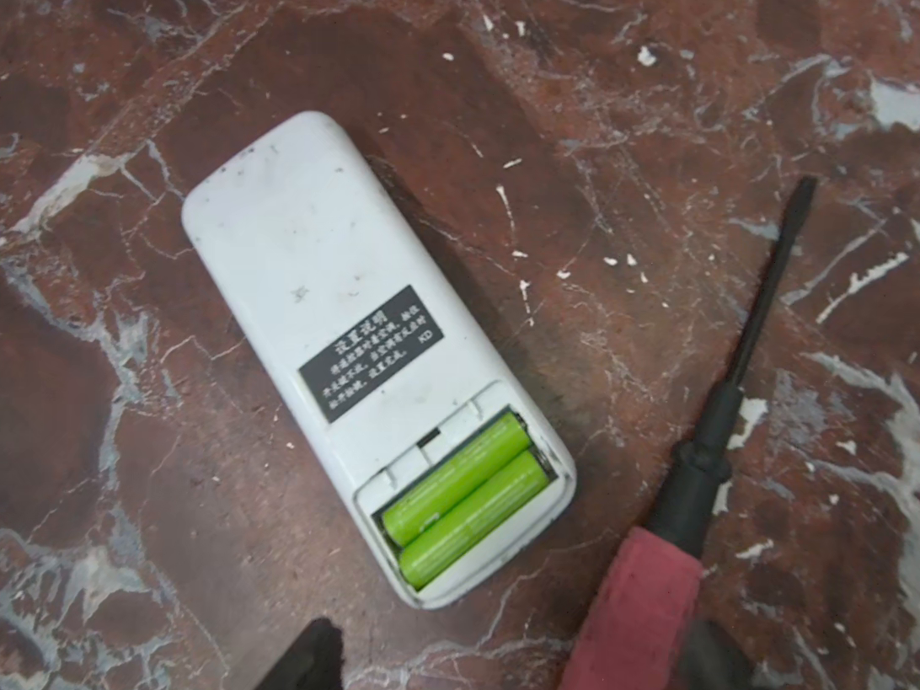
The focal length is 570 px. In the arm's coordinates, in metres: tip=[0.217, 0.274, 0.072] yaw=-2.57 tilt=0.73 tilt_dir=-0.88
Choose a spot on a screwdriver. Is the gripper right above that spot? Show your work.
Screwdriver: pixel (619, 669)
Spot straight below the gripper: (524, 579)
Gap right in the image ≈ 0.024 m
Gap up in the image ≈ -0.015 m
Image right, in the arm's axes = (cos(yaw), sin(yaw)) = (cos(-2.57), sin(-2.57)) = (-0.841, -0.541)
Image up, in the arm's axes = (-sin(yaw), cos(yaw)) = (0.541, -0.841)
Move = gap right × image right + gap up × image up = 0.024 × (-0.841, -0.541) + (-0.015) × (0.541, -0.841) = (-0.028, 0.000) m
New position = tip + move = (0.217, 0.274) + (-0.028, 0.000) = (0.189, 0.274) m
Length of the move = √((-0.028)² + 0.000²) = 0.028 m
Lined up (within 0.02 m)? 0.028 ≥ 0.02, so no
